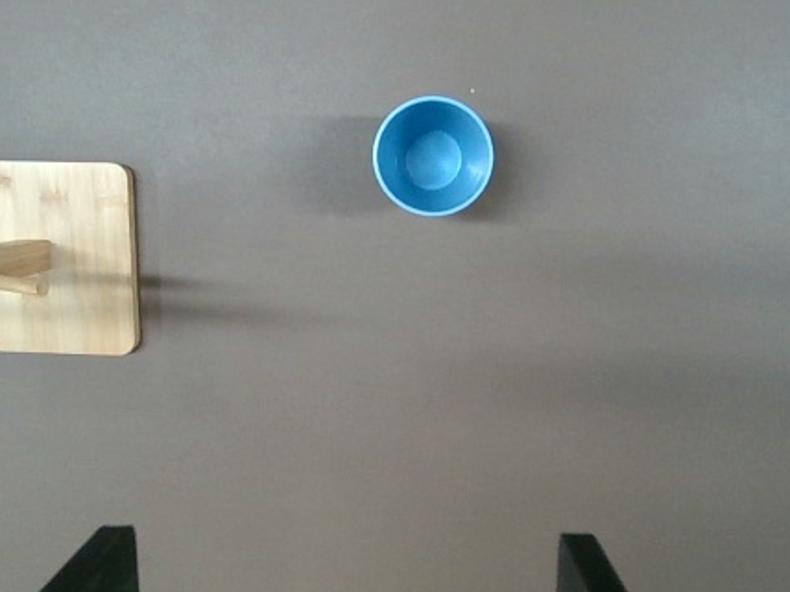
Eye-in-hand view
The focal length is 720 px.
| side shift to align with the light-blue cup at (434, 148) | right 42 mm |
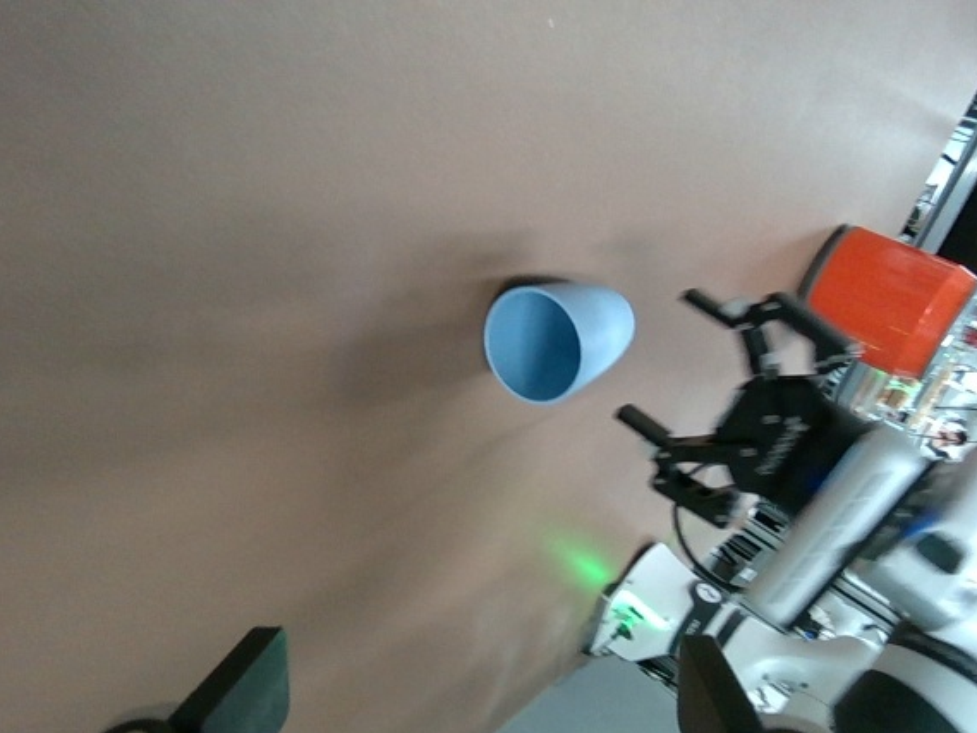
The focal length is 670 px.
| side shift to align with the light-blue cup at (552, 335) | right 30 mm |
